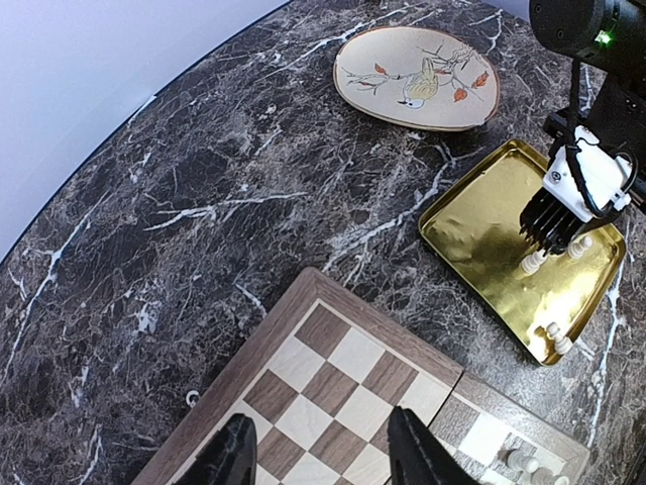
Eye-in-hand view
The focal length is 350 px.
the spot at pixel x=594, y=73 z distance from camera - 37.7 cm
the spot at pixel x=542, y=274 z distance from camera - 26.5 cm
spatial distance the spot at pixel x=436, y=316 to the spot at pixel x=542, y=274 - 11.1 cm
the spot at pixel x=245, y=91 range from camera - 39.8 cm
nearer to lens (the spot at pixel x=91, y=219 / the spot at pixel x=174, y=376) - the spot at pixel x=174, y=376
